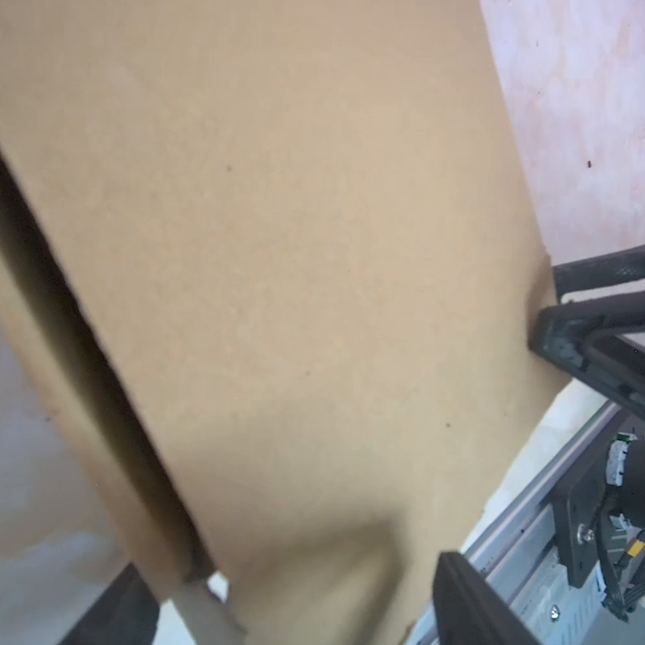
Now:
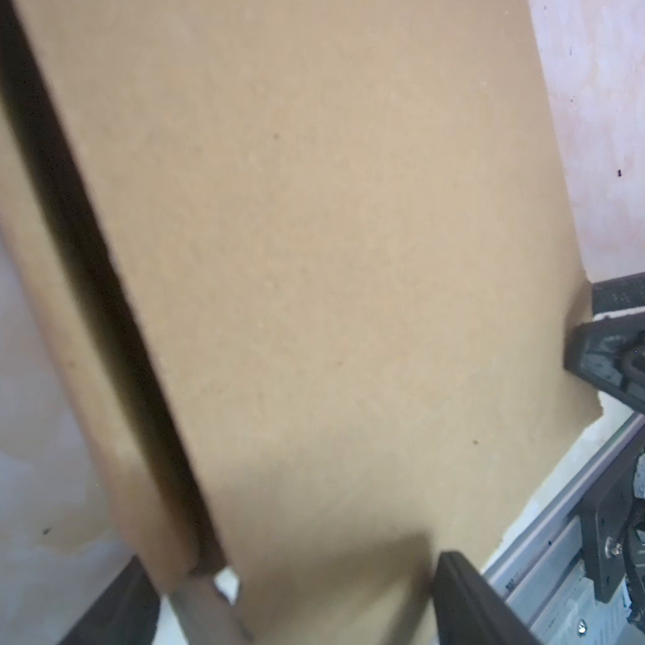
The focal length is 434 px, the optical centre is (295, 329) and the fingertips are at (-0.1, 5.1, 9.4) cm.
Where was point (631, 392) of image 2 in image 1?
[591, 374]
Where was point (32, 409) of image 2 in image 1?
out of view
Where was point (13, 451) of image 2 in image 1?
out of view
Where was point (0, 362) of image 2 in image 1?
out of view
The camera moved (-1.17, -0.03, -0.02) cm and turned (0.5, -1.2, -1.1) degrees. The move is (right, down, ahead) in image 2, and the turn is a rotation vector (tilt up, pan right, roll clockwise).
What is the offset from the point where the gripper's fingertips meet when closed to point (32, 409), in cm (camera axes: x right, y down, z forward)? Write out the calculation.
In image 1: out of view, so can't triangulate
Depth by eye ~ 10.1 cm
Right of the camera ~ -6.1 cm
Down from the camera ~ 1.7 cm
Offset = (right, down, depth) - fingertips = (-6.1, 1.7, 10.1) - (-0.1, 5.1, 9.4) = (-6.0, -3.4, 0.7) cm
Between the fingers? no
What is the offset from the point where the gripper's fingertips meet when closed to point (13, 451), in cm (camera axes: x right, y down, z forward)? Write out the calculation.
In image 1: out of view, so can't triangulate
Depth by eye ~ 9.8 cm
Right of the camera ~ -6.4 cm
Down from the camera ~ 2.6 cm
Offset = (right, down, depth) - fingertips = (-6.4, 2.6, 9.8) - (-0.1, 5.1, 9.4) = (-6.3, -2.5, 0.4) cm
Between the fingers? no
